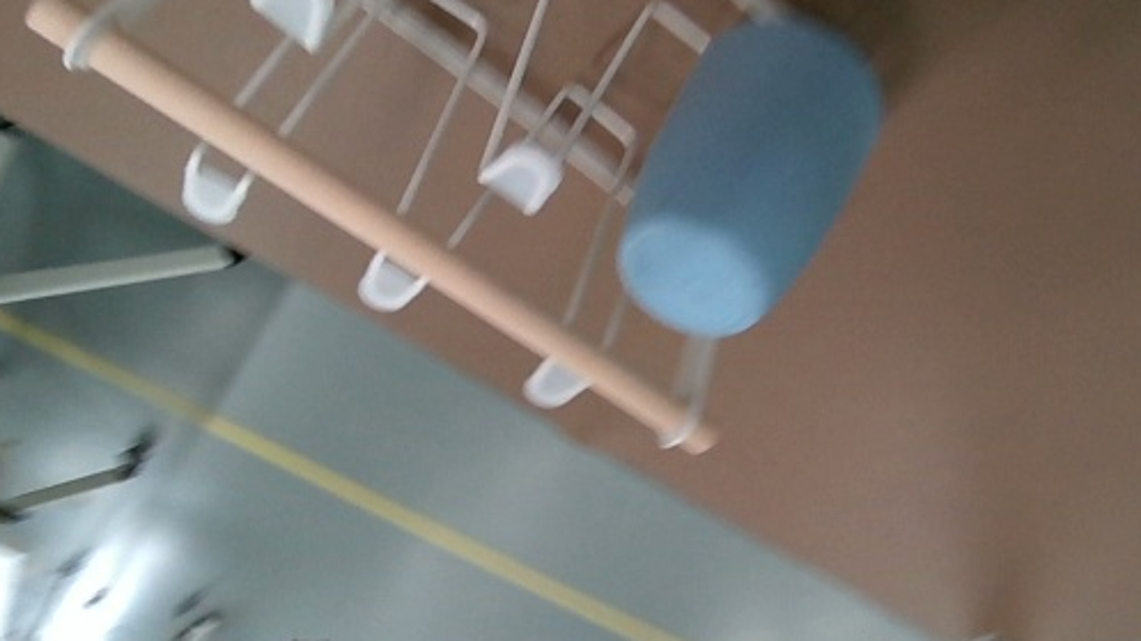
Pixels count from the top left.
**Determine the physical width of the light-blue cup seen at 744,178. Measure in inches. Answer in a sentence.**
I'd put it at 2.9 inches.

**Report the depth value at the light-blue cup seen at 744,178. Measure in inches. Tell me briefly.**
Depth: 11.8 inches.

